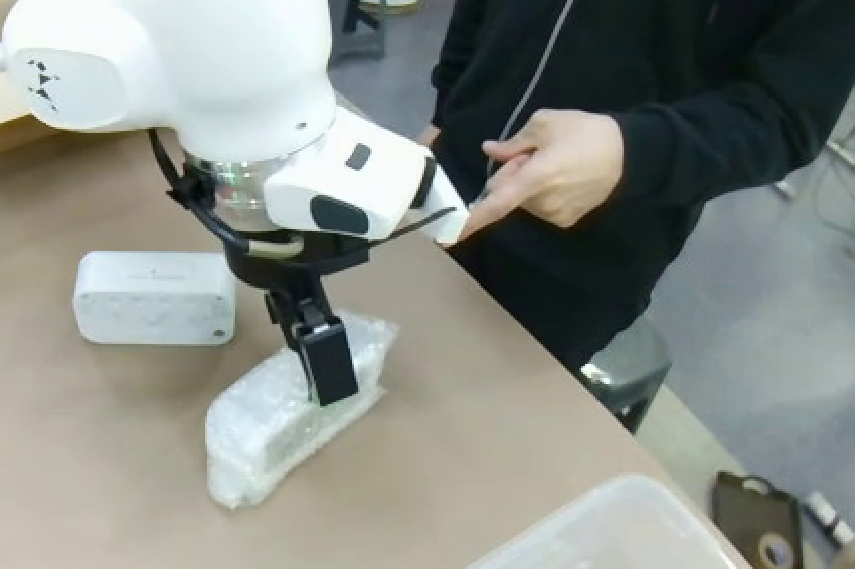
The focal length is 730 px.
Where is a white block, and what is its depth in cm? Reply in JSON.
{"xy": [137, 298], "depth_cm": 57.7}
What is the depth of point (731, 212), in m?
2.558
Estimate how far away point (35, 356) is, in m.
0.608
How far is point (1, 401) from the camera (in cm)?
57.5
